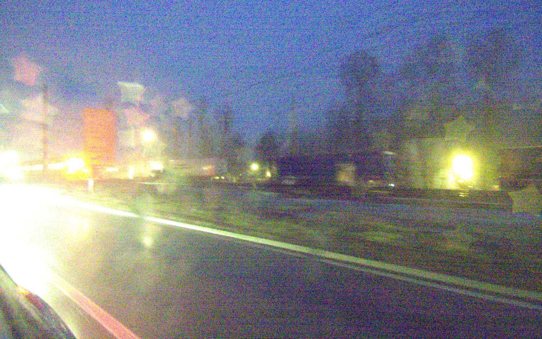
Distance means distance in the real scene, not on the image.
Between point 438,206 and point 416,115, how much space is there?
99.5 feet

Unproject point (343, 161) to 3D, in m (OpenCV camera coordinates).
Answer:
(8.47, -0.79, 31.10)

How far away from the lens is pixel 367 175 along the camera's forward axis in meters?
29.3

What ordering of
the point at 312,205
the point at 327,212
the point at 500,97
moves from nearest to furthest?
the point at 327,212
the point at 312,205
the point at 500,97

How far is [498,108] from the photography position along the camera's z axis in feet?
99.9

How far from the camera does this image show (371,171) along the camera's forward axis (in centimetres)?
2905

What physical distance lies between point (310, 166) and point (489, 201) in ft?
85.3

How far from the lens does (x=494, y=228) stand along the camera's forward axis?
224 inches

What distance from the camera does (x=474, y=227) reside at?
233 inches

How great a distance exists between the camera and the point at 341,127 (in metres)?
40.3

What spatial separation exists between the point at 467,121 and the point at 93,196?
3531cm

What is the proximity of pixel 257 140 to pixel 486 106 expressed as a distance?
36313 mm

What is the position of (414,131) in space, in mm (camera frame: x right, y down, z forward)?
(17710, -4283, 33828)

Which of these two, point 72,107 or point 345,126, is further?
point 345,126

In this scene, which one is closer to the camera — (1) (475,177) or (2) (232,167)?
(1) (475,177)

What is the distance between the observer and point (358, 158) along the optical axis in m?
30.0

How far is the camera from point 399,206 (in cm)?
855

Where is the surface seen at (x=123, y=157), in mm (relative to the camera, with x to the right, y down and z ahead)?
(-9330, -703, 18305)

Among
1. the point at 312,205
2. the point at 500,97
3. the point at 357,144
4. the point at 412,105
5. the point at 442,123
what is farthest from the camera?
the point at 357,144

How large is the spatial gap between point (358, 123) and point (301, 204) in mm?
34561

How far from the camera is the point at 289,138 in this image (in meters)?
60.5

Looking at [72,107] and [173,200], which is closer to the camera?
[173,200]

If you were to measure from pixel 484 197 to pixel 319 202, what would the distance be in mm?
5184
